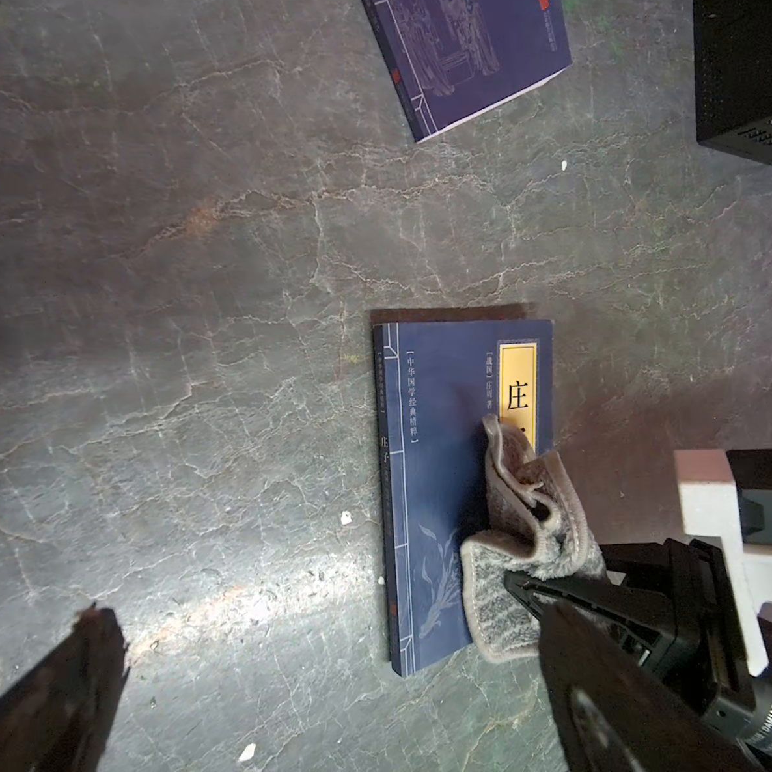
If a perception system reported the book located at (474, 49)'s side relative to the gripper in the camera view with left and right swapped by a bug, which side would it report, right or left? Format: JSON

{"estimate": "left"}

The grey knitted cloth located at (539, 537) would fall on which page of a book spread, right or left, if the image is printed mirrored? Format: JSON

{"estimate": "left"}

